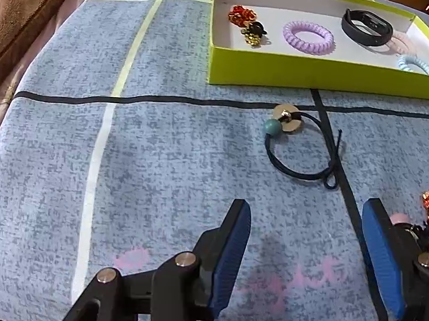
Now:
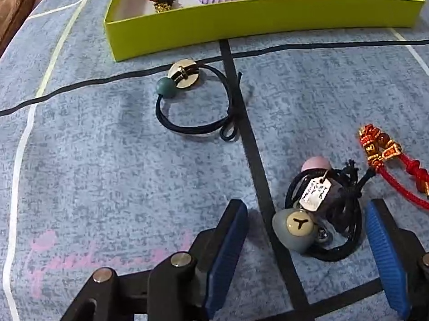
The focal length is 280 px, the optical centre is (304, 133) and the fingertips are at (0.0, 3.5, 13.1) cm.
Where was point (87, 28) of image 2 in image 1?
[167, 34]
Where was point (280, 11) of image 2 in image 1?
[369, 77]
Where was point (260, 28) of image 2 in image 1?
[348, 86]
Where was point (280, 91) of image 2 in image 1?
[367, 152]
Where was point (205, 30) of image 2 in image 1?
[301, 77]
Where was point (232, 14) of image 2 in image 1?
[332, 71]
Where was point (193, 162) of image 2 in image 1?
[302, 204]
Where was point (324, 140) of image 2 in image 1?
[398, 199]
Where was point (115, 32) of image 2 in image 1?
[219, 57]
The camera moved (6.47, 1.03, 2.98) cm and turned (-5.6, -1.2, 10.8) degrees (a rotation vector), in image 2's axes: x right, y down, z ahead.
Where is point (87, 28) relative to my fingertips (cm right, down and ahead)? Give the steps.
Match in image 1: (167, 34)
Lens distortion: too large to triangulate
Depth ≈ 18.8 cm
Right of the camera ≈ -20.3 cm
Down from the camera ≈ -9.9 cm
Offset = (right, down, depth) − fingertips = (-20.3, -9.9, 18.8) − (0.0, 3.5, 13.1) = (-20.3, -13.4, 5.7) cm
Would closing now pinch that exact spot? no
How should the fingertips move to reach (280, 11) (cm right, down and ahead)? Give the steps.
Match in image 1: (369, 77)
Lens distortion: large, but it has little effect on this depth
Without the rotation = (369, 77) rotated by (5.6, 1.2, -10.8) degrees = (362, 35)
Disparity in x = 362 − 280 = 82 px
Pixels from centre = 362 − 304 = 58 px
Depth = (focal length × move right − pixels from centre × move ahead) ÷ disparity = (280 × 6.47 − 58 × 2.98) ÷ 82 = (1811.6 − 172.84) ÷ 82 = 1638.76 ÷ 82 = 20.0 cm
Right of the camera ≈ -1.9 cm
Down from the camera ≈ -9.4 cm
Offset = (right, down, depth) − fingertips = (-1.9, -9.4, 20.0) − (0.0, 3.5, 13.1) = (-1.9, -12.9, 6.9) cm
Would closing now pinch that exact spot? no
